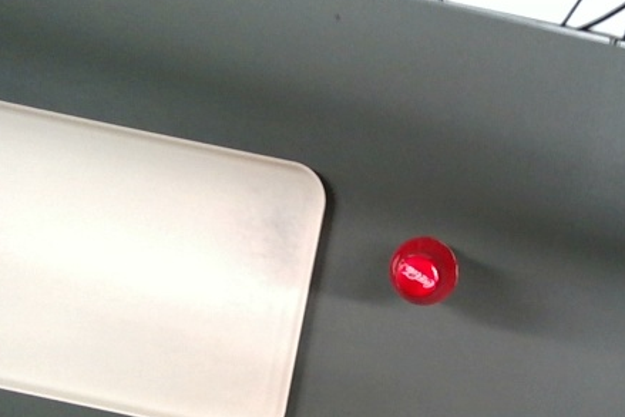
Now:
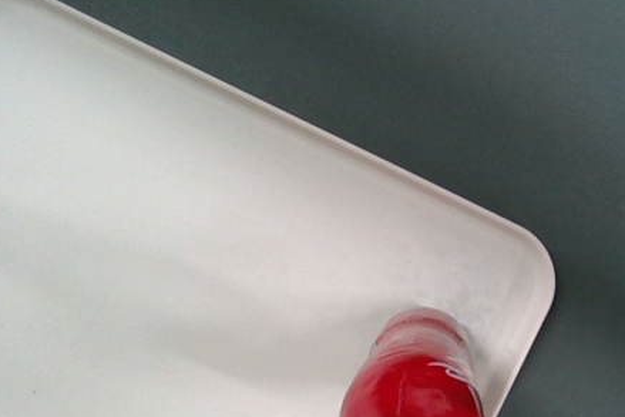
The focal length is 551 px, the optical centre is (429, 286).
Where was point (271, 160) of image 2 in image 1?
[145, 161]
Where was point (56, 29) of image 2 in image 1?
[2, 117]
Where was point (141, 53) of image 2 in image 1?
[54, 118]
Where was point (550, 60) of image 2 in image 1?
[292, 57]
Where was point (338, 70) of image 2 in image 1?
[169, 98]
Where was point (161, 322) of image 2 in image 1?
[108, 272]
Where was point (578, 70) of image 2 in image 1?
[311, 58]
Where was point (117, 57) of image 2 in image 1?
[41, 124]
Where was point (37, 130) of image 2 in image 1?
[8, 179]
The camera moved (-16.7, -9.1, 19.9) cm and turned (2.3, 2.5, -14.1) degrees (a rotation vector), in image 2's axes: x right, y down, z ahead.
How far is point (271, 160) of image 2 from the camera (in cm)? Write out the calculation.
Same point in image 1: (145, 161)
Lens distortion: small
Corrected for the turn = (145, 161) rotated by (-2.3, -2.5, 14.1) degrees = (155, 112)
Disparity in x = 155 - 271 = -116 px
Pixels from centre = 155 - 429 = -274 px
Depth = (focal length · move right - pixels from centre · move ahead) / disparity = (551 · (-16.7) - (-274) · 19.9) / (-116) = (-9201.7 - (-5452.6)) / (-116) = -3749.1 / (-116) = 32.3 cm
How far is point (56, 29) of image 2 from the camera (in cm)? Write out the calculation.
Same point in image 1: (2, 117)
Lens distortion: too large to triangulate
Estimated depth ≈ 30.8 cm
